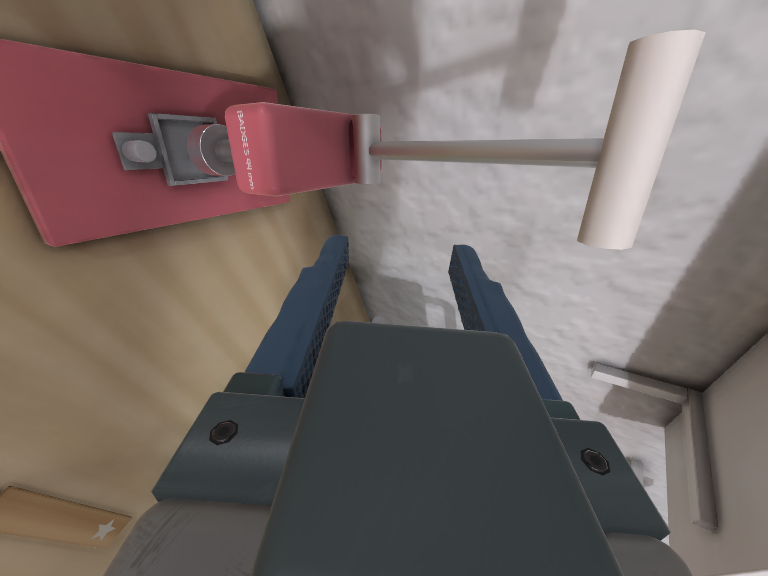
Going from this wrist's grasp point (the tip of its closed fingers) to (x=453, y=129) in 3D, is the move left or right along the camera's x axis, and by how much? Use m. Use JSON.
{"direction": "right", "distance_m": 0.065}

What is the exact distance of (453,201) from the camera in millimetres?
389

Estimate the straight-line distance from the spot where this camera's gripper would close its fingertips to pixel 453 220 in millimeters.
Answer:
266

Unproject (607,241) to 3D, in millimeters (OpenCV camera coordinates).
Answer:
(115, -24, 159)

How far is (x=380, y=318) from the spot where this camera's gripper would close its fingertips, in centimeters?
11.6

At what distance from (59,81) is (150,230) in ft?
0.392

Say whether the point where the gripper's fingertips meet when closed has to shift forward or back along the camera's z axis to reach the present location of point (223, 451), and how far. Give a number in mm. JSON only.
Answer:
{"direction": "back", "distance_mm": 114}

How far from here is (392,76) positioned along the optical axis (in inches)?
12.64

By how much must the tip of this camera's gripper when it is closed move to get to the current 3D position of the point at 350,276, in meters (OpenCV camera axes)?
(-0.074, -0.004, 0.435)

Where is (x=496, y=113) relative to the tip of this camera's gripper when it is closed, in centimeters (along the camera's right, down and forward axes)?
(10.0, -15.0, 13.2)

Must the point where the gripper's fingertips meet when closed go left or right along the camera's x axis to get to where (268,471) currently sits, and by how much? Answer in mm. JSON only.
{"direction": "left", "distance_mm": 27}

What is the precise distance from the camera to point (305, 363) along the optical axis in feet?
0.289

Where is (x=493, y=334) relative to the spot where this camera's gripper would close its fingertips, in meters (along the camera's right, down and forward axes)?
(0.009, 0.026, -0.117)

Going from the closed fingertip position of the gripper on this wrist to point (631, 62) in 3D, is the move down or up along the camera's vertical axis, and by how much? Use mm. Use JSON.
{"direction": "up", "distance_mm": 81}

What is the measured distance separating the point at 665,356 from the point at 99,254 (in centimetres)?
63.2

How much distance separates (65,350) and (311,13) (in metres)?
0.389

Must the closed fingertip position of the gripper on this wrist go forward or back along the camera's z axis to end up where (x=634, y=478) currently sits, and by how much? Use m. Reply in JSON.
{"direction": "back", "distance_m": 0.114}

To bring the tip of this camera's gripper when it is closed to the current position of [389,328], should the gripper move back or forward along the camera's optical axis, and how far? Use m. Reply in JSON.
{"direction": "back", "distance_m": 0.118}

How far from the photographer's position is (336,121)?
0.254 m

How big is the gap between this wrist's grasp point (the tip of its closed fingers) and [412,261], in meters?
0.339
